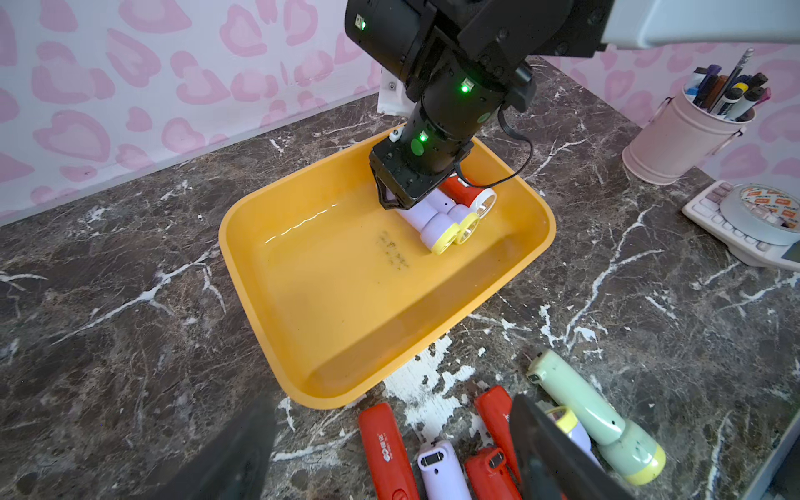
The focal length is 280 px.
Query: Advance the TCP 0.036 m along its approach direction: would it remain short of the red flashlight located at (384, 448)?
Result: yes
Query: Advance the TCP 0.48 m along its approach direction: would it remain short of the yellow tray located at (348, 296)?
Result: no
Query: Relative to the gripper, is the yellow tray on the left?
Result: yes
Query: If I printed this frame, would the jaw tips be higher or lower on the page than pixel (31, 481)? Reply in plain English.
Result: The jaw tips are higher in the frame.
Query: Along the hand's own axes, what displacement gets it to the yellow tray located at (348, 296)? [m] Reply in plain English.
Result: The fingertips will meet the yellow tray located at (348, 296) after a gripper-frame move of 0.054 m to the left, 0.121 m down and 0.226 m forward.
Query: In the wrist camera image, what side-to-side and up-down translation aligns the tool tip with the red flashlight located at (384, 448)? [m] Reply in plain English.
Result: I'd say 0.006 m to the left and 0.174 m down.
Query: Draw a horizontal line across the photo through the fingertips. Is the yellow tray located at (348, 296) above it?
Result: Yes.
